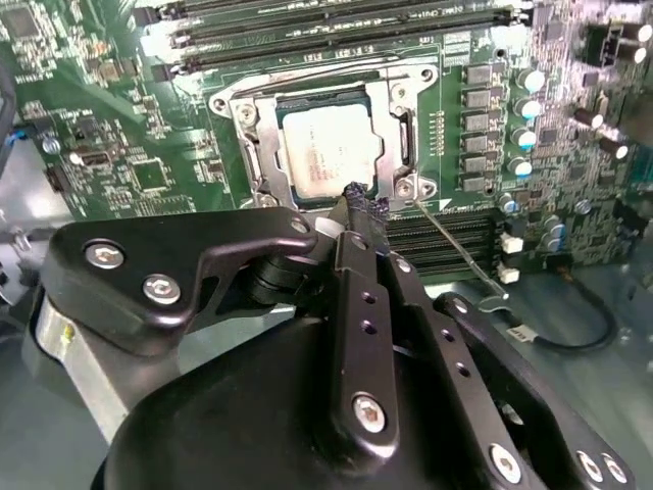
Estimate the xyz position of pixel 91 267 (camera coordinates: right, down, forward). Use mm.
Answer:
(-39, 4, 67)

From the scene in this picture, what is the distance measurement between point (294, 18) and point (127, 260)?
13.4 cm

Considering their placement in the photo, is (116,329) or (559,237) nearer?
(116,329)

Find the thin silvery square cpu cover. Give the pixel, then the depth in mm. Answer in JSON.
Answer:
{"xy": [267, 138], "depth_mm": 187}

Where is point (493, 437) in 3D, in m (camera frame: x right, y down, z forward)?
(0.029, 0.033, 0.068)

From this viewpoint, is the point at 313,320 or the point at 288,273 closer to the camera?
the point at 313,320

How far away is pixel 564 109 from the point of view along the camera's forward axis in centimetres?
18.5

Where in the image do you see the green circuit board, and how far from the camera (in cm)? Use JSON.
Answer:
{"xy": [123, 113], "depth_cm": 18.8}

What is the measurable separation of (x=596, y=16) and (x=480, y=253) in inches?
4.66

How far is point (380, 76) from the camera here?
17.6cm

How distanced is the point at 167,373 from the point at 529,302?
20.4 cm

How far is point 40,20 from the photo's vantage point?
168 mm

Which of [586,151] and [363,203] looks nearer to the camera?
[363,203]

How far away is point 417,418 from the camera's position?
0.075m

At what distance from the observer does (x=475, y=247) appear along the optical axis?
0.729 feet

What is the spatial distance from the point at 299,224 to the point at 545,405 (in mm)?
74

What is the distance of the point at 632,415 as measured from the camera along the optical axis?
161 mm

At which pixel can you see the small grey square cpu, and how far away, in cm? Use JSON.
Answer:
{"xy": [324, 153], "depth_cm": 18.9}

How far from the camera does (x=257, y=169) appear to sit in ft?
0.644

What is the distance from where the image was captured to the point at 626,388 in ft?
0.560

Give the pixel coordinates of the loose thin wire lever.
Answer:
[449,238]
